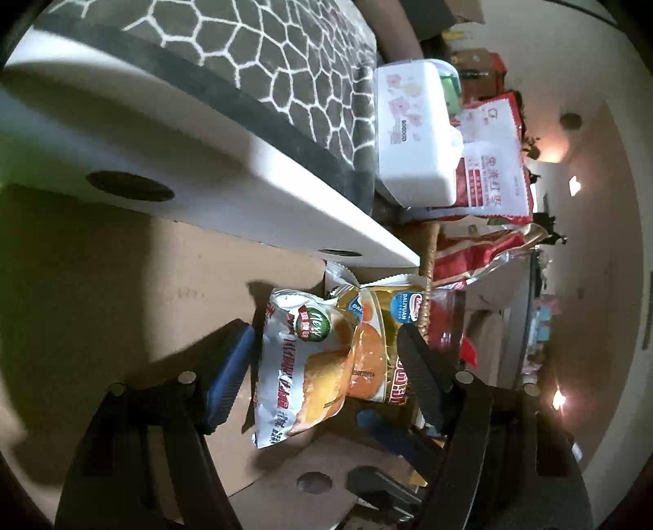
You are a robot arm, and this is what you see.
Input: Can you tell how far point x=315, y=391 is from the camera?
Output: ~11.5 cm
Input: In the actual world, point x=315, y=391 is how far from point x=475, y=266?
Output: ~25.7 cm
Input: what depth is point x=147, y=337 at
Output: ~7.7 cm
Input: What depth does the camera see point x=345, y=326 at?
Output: ~12.5 cm
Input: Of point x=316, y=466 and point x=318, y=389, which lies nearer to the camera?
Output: Point x=318, y=389
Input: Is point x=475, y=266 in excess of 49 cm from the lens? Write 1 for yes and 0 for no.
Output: 0
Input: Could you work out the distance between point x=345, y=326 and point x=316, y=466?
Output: ~13.3 cm
